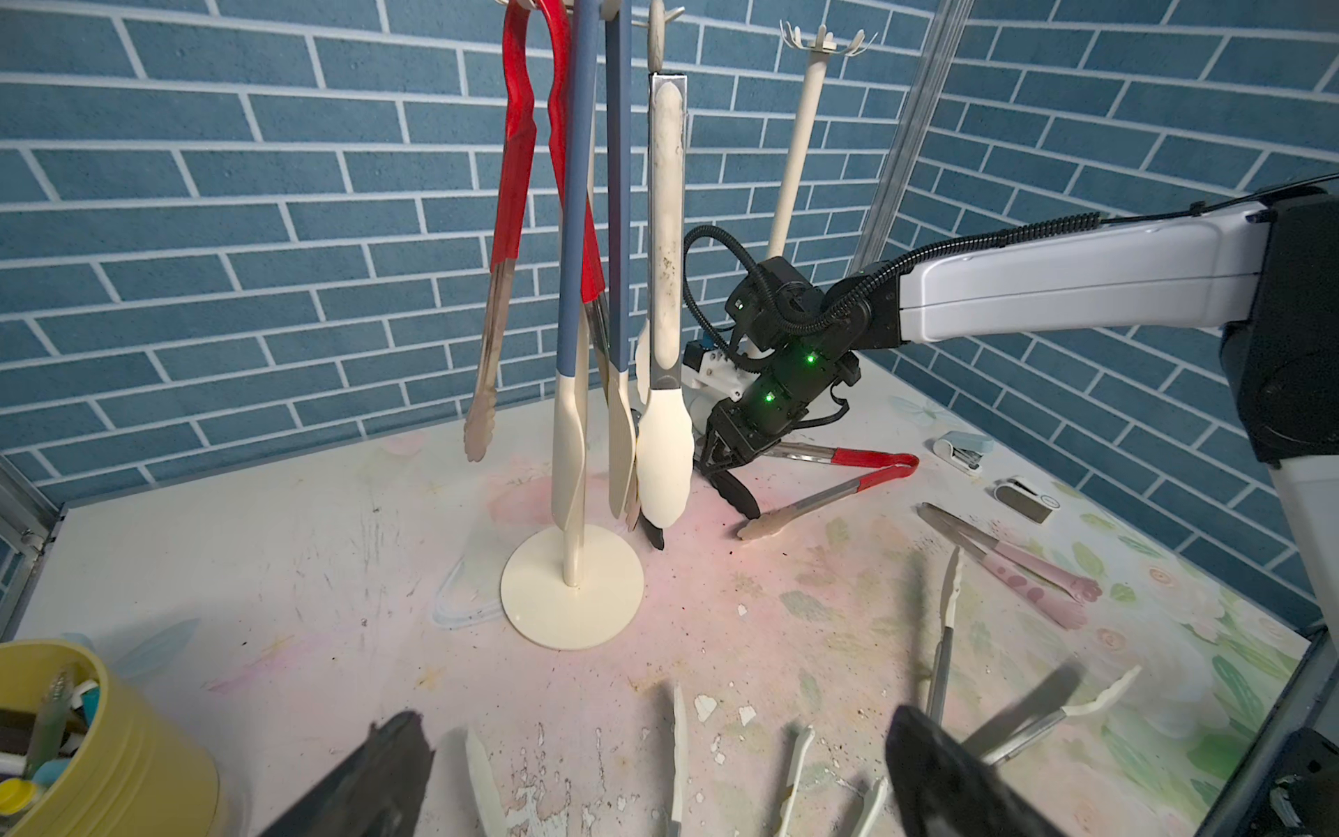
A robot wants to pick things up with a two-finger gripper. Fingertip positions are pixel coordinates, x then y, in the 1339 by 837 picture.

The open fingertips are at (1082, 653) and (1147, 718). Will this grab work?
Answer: No

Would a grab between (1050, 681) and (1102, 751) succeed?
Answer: Yes

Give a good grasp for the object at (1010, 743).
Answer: [[1047, 698], [1082, 739]]

